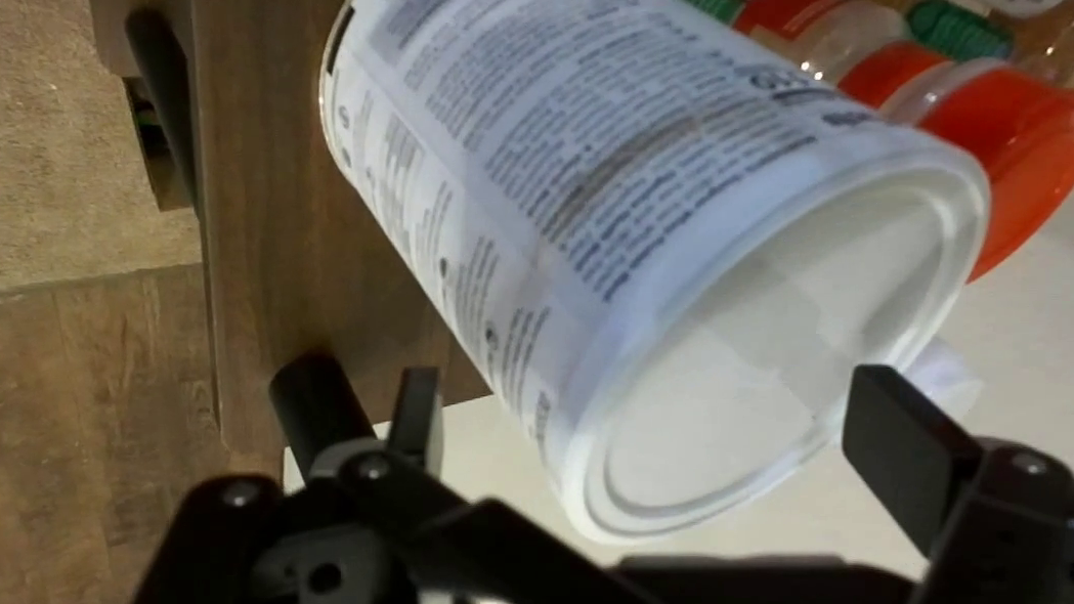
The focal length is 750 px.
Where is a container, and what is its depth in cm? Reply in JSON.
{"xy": [587, 152], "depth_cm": 13.6}
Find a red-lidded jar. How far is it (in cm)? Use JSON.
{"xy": [1026, 142], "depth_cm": 16.0}
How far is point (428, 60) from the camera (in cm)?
17.3
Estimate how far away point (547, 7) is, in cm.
16.3
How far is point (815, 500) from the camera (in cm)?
54.6
